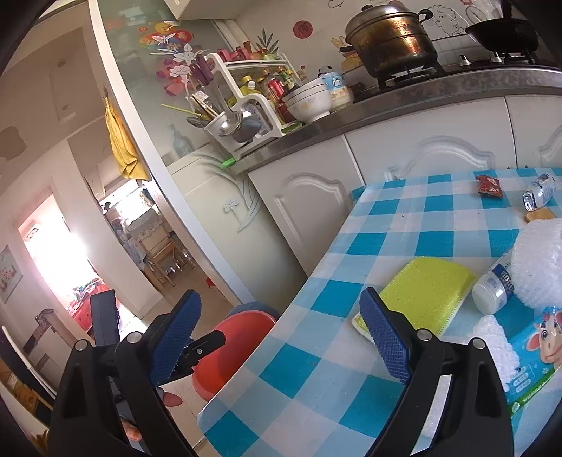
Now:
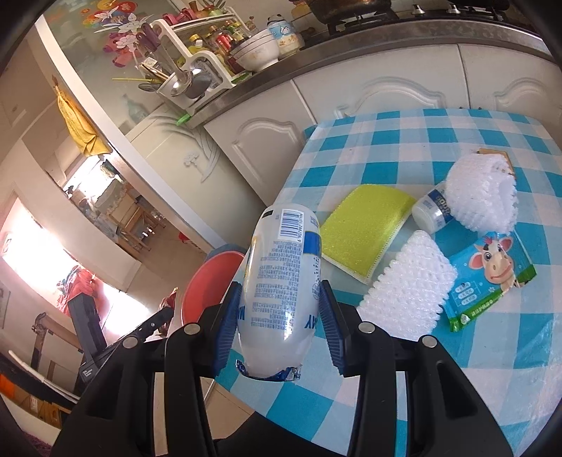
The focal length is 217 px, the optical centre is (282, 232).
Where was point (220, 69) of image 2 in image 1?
[271, 115]
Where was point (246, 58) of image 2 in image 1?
[298, 107]
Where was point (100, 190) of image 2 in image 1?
[135, 215]
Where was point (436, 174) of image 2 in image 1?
[493, 245]
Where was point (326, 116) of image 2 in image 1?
[375, 178]
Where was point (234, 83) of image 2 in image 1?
[283, 132]
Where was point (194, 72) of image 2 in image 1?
[244, 115]
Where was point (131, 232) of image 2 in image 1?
[158, 264]
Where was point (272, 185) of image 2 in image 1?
[311, 247]
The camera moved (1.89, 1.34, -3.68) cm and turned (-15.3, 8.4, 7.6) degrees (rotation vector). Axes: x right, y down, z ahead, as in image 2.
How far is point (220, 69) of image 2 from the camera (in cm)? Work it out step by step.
In image 1: (271, 115)
Lens distortion: too large to triangulate
Estimated depth ≈ 46.2 cm
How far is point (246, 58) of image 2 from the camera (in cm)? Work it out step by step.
In image 1: (298, 107)
Lens distortion: too large to triangulate
Estimated depth ≈ 42.6 cm
